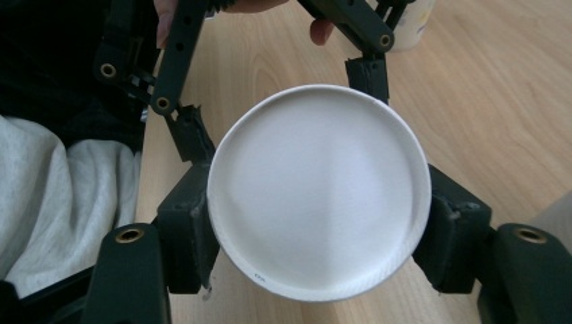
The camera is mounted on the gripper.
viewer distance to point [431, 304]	17.2 centimeters.
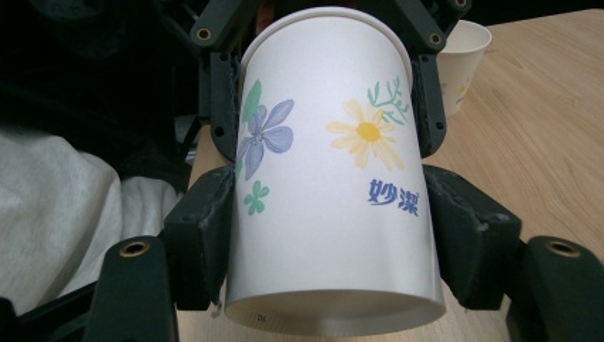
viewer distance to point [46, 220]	20.3 centimeters.
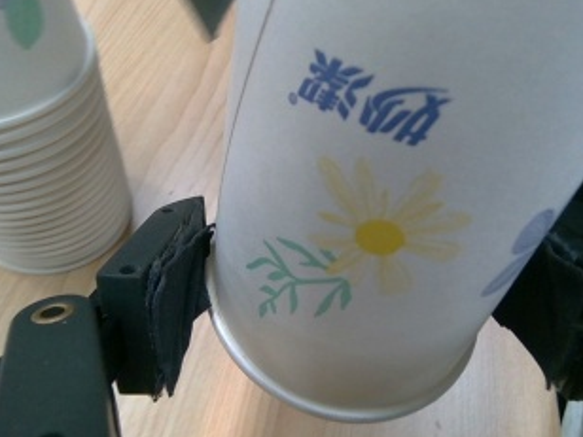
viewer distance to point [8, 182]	13.7 centimeters.
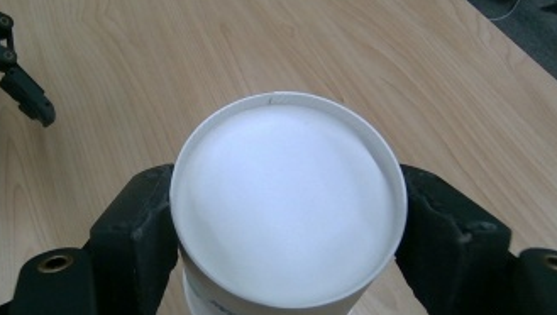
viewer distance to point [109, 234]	6.5 centimeters.
